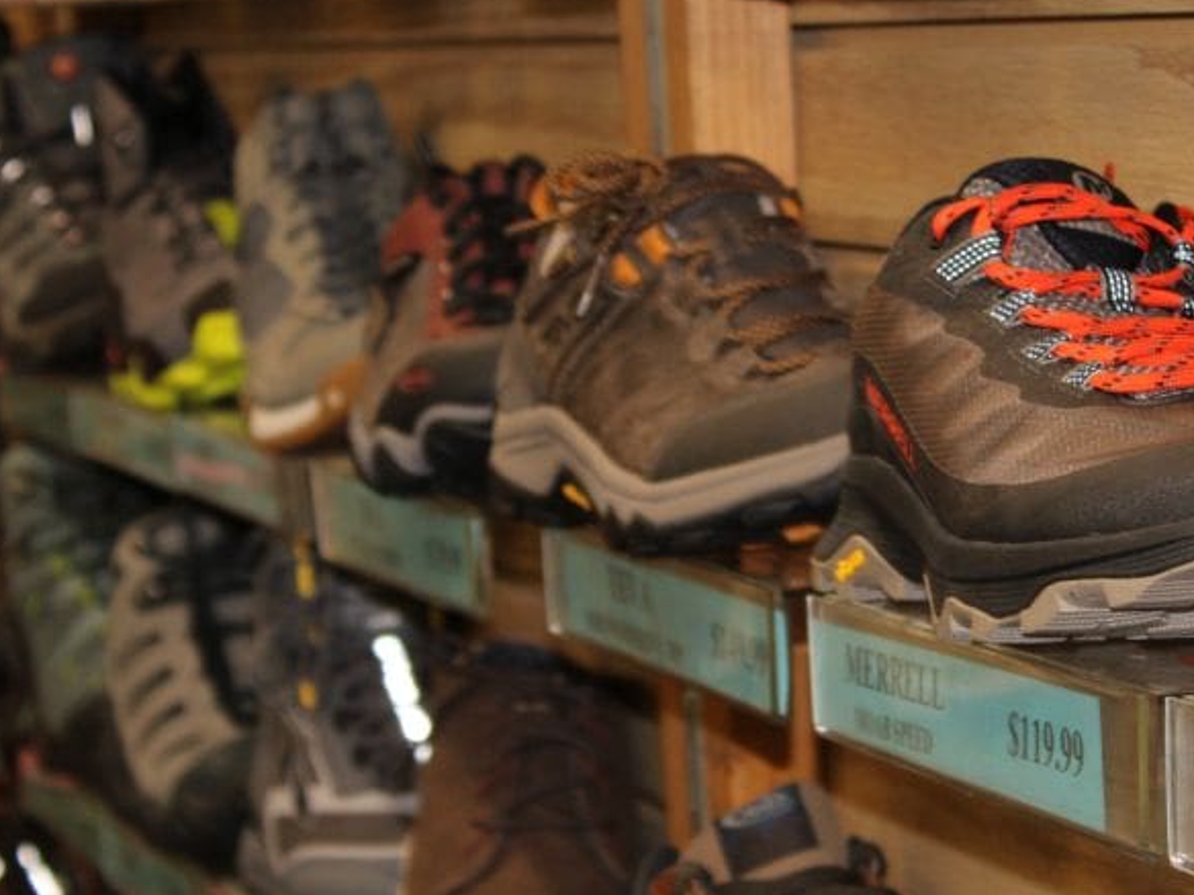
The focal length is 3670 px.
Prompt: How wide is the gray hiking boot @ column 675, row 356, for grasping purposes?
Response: 4.4 inches

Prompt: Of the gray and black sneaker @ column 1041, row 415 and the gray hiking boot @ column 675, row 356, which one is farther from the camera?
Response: The gray hiking boot

